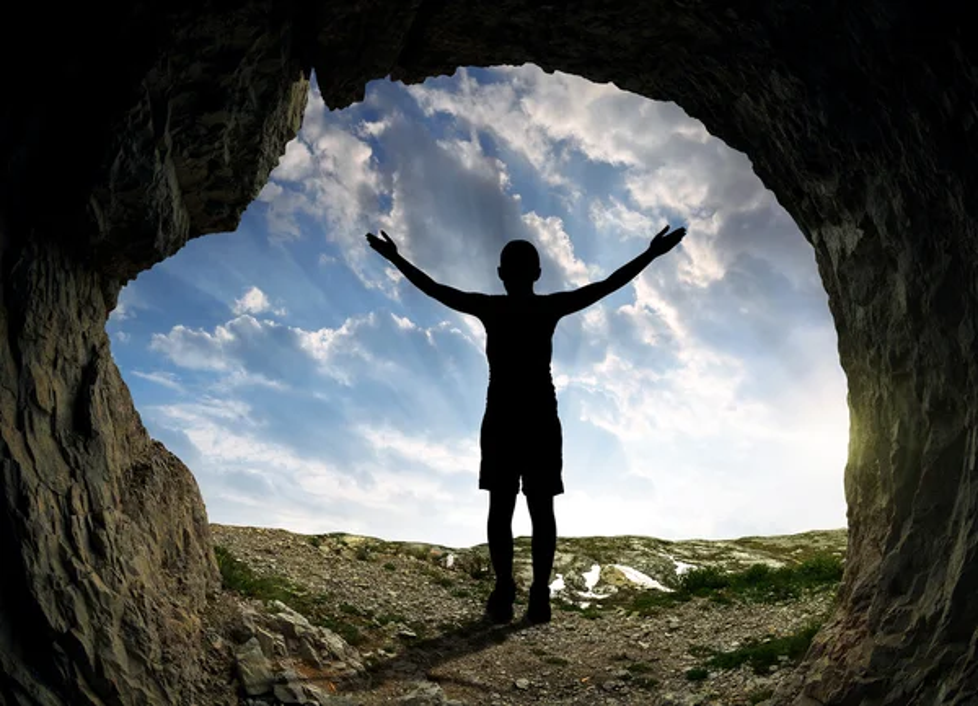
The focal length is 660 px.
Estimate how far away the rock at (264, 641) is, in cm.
746.9
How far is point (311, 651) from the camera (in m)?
7.72
